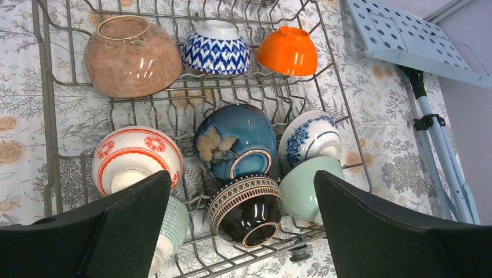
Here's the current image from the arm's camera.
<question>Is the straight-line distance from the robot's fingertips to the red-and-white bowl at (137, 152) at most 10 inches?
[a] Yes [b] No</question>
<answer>[a] Yes</answer>
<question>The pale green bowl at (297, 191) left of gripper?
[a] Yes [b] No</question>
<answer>[b] No</answer>
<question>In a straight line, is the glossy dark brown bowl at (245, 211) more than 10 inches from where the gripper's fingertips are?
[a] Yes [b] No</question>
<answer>[b] No</answer>
